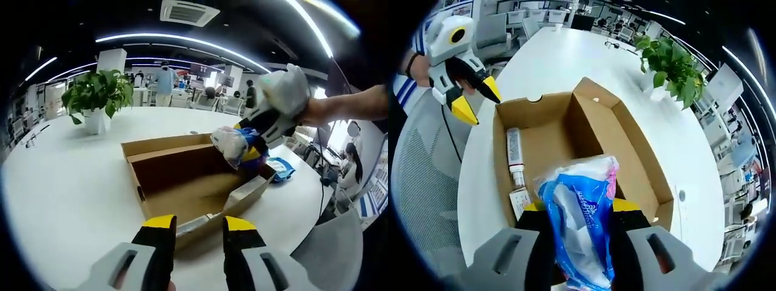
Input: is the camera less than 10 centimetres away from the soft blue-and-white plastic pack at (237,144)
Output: No
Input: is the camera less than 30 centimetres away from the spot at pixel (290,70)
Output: Yes
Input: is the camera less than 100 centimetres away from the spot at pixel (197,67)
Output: No
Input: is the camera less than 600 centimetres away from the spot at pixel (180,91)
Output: Yes
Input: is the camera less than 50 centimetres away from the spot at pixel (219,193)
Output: Yes
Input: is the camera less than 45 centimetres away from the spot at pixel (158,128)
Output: No
